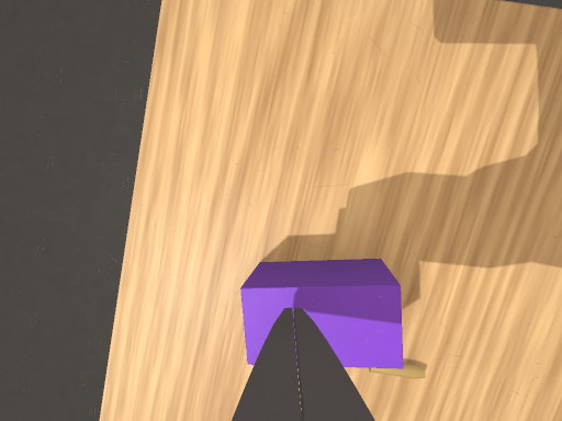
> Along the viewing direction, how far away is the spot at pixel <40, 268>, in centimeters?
About 119.8 cm.
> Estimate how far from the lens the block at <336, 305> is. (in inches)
About 5.7 in.
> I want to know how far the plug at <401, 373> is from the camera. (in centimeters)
About 18.6 cm.
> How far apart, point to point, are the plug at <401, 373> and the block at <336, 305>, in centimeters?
About 8.8 cm.
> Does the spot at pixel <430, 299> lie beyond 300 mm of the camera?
No.
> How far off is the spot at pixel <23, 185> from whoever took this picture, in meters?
About 1.164 m.
